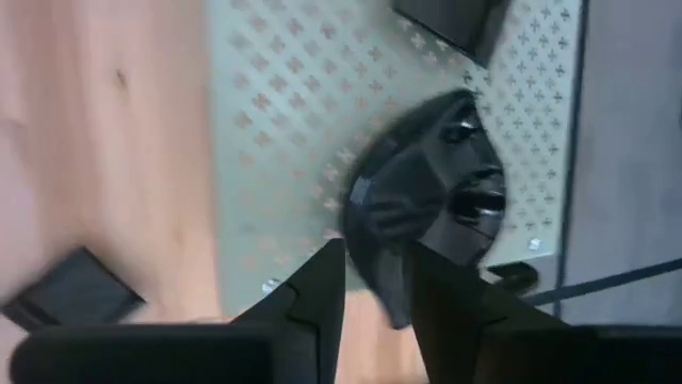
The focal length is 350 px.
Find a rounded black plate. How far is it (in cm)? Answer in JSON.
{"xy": [426, 203], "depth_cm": 16.1}
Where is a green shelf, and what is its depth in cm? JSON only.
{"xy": [319, 128], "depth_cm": 16.1}
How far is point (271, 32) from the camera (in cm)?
14.7
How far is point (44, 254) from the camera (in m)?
0.238
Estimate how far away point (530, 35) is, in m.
0.199
